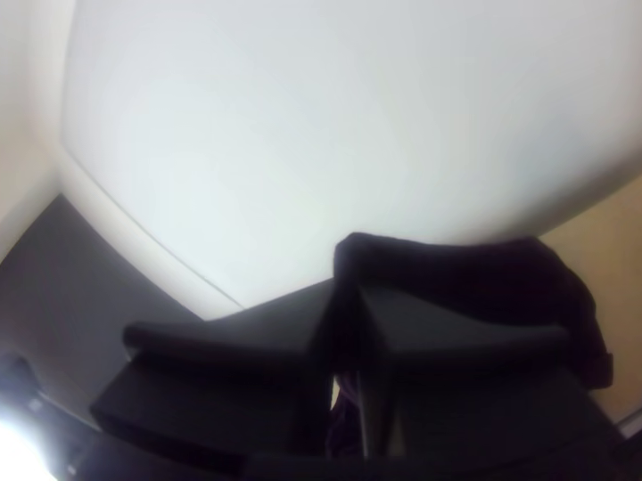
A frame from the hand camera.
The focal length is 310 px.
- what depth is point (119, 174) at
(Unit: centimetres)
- Around 97.5cm.
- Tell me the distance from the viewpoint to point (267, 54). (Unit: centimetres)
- 50.9cm, roughly.
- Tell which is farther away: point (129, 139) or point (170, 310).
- My answer is point (170, 310).
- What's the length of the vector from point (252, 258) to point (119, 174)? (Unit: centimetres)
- Roughly 62.2cm in a straight line.
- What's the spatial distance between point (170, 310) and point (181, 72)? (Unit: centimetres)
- The distance is about 153.1cm.
